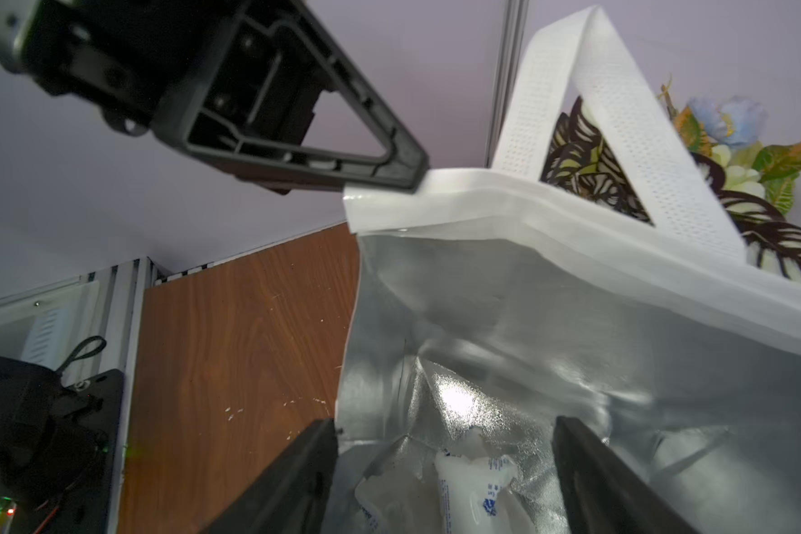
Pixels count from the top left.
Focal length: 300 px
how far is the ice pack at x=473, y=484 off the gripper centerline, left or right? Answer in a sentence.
The lateral move that lines the hand up with the ice pack at x=473, y=484 is 3.3 cm right.

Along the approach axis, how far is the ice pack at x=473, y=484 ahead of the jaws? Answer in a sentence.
Depth-wise, along the approach, the ice pack at x=473, y=484 lies in front of the fingers by 9.2 cm.

